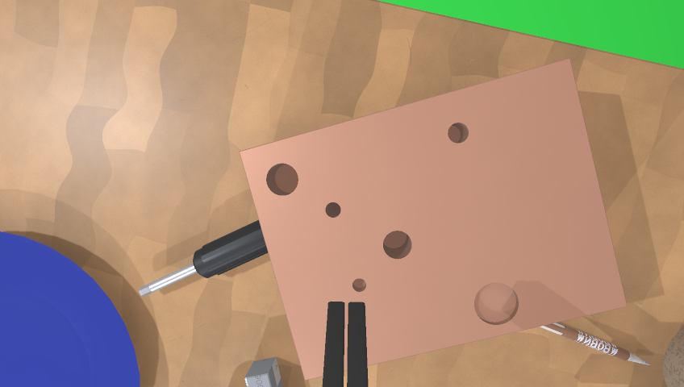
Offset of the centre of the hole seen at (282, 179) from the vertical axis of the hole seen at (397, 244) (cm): 7.9
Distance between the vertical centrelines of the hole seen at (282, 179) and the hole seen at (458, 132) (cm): 10.7
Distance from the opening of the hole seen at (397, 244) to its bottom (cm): 2.9
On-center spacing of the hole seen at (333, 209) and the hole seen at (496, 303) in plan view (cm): 11.2
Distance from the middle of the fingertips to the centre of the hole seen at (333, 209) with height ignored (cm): 3.0
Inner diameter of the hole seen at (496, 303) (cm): 2.6
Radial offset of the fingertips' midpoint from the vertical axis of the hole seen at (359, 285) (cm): 1.9
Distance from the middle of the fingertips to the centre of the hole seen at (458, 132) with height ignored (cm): 9.4
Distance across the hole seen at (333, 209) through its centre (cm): 0.9
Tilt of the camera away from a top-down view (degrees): 6
